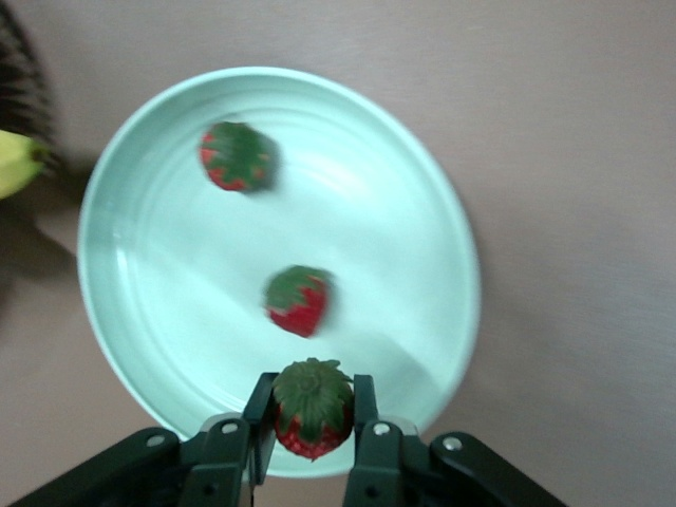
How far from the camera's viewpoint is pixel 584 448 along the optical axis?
0.202 meters

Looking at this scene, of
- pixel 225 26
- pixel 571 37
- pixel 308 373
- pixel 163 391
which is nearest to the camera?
pixel 308 373

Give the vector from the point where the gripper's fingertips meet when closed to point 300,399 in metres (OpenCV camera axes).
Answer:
(-0.003, -0.017, -0.033)

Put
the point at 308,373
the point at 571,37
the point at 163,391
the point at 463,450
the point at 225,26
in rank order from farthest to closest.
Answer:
the point at 163,391 → the point at 225,26 → the point at 571,37 → the point at 308,373 → the point at 463,450

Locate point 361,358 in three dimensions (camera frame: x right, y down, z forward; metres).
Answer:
(0.010, 0.052, 0.211)

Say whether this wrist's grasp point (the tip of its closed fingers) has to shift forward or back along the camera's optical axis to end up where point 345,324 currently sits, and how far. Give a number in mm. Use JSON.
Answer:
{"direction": "forward", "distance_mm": 45}

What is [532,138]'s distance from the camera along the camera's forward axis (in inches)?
7.00

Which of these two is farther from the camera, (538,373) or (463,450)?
(538,373)

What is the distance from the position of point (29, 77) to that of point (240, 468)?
0.819ft

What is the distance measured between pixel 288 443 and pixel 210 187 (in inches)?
5.22

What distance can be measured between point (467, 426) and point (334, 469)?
0.072 metres

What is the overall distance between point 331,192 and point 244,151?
44 mm

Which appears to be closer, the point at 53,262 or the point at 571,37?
the point at 571,37

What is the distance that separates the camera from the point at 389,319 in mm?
203

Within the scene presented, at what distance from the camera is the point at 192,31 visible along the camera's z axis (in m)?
0.201

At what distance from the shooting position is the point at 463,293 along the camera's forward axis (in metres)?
0.181

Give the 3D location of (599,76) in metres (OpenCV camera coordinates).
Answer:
(0.106, -0.075, 0.167)

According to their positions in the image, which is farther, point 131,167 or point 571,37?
point 131,167

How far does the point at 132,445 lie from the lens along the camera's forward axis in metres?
0.109

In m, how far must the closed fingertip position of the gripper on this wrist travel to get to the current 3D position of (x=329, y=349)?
0.052

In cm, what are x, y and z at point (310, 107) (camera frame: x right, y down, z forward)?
(-1.4, -6.8, 18.3)

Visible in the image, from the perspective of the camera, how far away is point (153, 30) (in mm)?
206

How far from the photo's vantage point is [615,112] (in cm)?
16.9

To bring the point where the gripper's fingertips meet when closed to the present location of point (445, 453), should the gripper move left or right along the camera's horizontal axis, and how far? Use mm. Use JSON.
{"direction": "right", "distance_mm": 37}

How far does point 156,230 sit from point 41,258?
0.097 m

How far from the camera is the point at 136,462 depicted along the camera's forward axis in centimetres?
10.2

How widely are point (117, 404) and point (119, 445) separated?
18.4 centimetres
